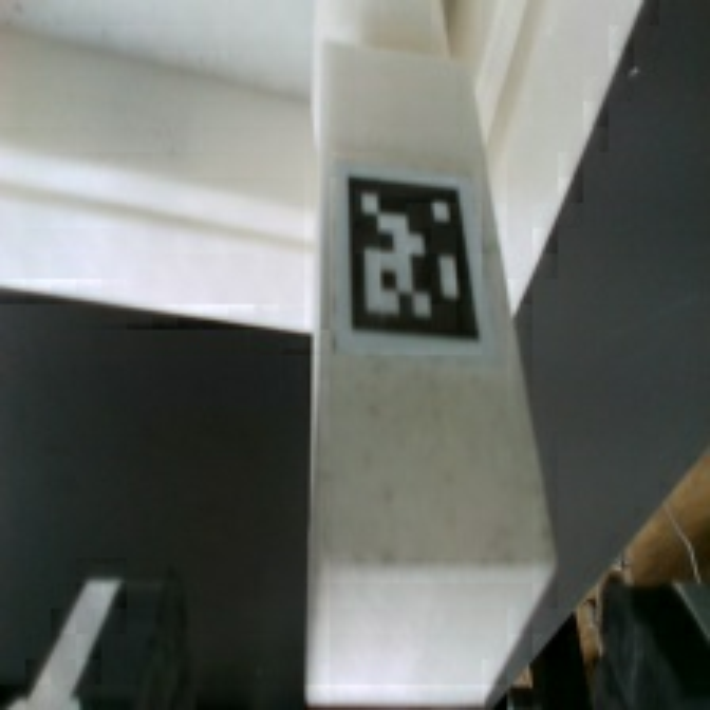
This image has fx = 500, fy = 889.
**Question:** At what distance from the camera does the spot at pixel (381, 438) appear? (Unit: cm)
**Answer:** The spot at pixel (381, 438) sits about 7.0 centimetres away.

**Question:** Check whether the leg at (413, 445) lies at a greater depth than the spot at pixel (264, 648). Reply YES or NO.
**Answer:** NO

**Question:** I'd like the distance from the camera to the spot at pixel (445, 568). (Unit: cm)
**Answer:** Estimated at 6.5 centimetres.

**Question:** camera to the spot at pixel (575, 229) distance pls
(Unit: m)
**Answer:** Around 0.178 metres.

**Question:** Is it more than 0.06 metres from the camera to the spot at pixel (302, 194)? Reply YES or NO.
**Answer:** YES

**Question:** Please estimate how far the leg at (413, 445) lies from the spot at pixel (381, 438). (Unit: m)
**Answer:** I'd say 0.005 metres.

